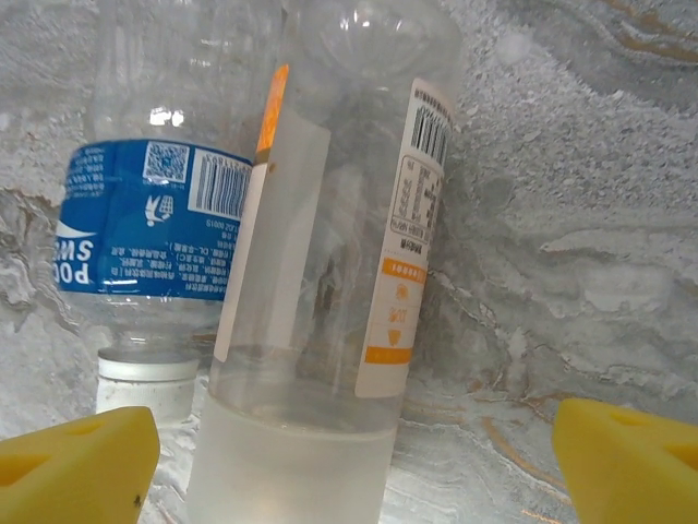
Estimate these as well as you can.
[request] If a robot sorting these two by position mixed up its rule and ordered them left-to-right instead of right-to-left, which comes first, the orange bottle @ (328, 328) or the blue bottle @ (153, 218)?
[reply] the blue bottle
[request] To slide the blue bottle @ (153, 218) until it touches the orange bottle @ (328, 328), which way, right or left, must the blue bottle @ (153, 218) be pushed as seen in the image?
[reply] right
